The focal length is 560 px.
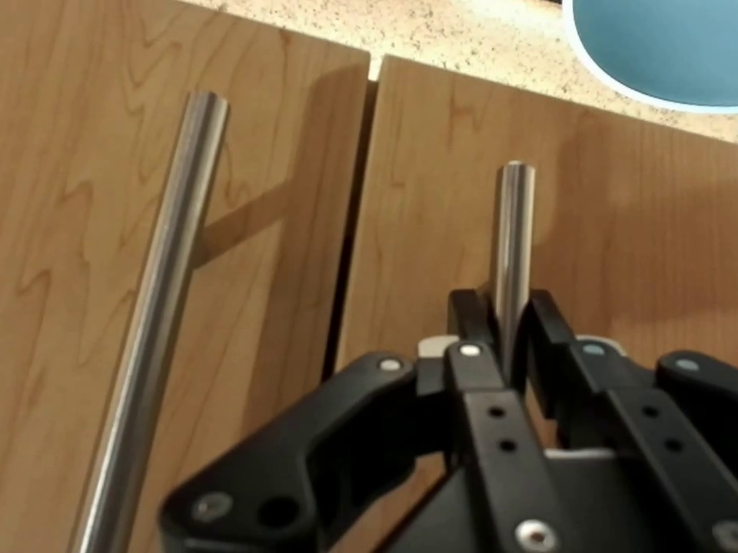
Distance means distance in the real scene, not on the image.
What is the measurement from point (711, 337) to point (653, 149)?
0.078m

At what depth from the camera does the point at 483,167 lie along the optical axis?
0.675ft

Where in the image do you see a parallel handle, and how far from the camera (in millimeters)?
(159,307), 146 millimeters

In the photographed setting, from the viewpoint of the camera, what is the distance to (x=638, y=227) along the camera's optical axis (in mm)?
211

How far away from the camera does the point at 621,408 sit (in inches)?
3.83

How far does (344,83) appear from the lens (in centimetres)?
20.5

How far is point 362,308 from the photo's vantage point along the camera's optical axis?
18.5cm

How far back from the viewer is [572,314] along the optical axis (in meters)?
0.197

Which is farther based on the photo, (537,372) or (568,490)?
(537,372)

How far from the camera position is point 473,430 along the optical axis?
9.2 cm

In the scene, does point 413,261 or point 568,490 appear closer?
point 568,490

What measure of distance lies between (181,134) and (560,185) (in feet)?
0.439

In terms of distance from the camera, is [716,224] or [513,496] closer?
[513,496]

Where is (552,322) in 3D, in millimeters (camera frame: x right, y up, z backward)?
(48, -12, -146)

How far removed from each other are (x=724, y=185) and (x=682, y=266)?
45 mm

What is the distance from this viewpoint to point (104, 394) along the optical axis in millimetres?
166

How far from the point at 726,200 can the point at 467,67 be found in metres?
0.413

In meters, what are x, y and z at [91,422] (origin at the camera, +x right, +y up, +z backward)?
(-0.078, -0.041, -0.163)
